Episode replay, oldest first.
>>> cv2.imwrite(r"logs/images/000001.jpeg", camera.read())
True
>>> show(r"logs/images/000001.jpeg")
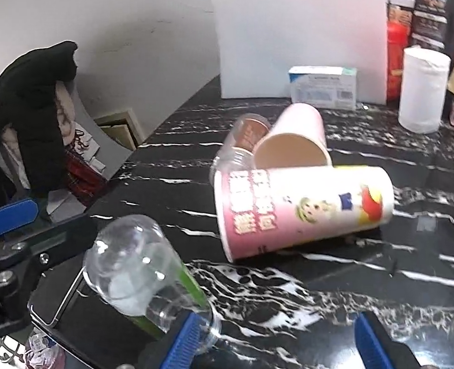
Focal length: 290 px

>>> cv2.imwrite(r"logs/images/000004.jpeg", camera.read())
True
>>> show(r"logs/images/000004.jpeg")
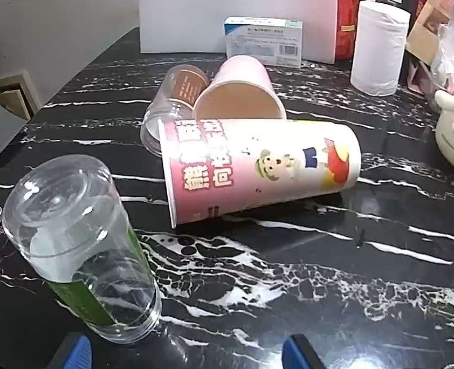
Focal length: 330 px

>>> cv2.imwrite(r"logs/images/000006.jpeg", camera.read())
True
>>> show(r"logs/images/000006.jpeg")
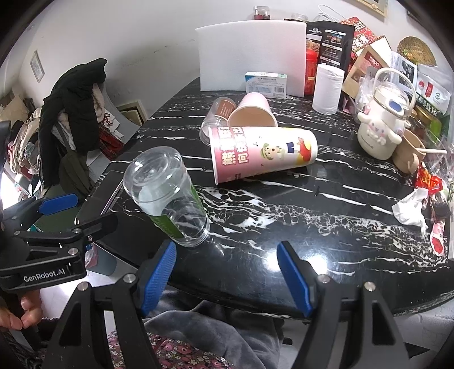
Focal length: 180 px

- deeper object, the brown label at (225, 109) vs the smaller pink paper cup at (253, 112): the brown label
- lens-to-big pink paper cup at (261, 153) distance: 23 cm
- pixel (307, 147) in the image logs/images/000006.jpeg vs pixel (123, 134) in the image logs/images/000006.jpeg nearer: pixel (307, 147) in the image logs/images/000006.jpeg
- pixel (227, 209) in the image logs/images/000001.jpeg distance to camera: 24 cm
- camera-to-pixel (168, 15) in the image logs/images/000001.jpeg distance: 77 cm
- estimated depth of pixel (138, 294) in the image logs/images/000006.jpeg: 7 cm
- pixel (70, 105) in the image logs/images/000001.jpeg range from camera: 92 cm
